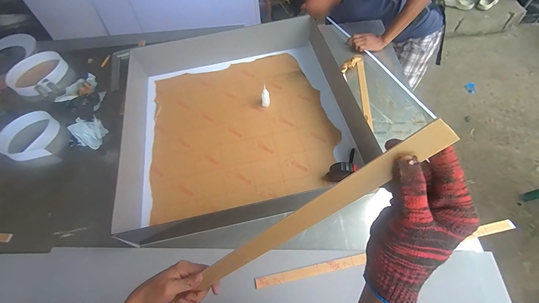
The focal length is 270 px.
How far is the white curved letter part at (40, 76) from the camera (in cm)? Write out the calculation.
Opposite edges: (6, 74), (65, 73)
Actual size ~ 27.3 cm
Size in pixels = sqrt((65 - 6)**2 + (74 - 73)**2) = 59 px
Distance = focal length * actual size / size in pixels = 270 * 27.3 / 59 = 124.9 cm
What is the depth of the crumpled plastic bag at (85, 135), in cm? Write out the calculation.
Opposite edges: (76, 118), (99, 147)
Actual size ~ 13.6 cm
Size in pixels = sqrt((99 - 76)**2 + (147 - 118)**2) = 37 px
Distance = focal length * actual size / size in pixels = 270 * 13.6 / 37 = 99.2 cm
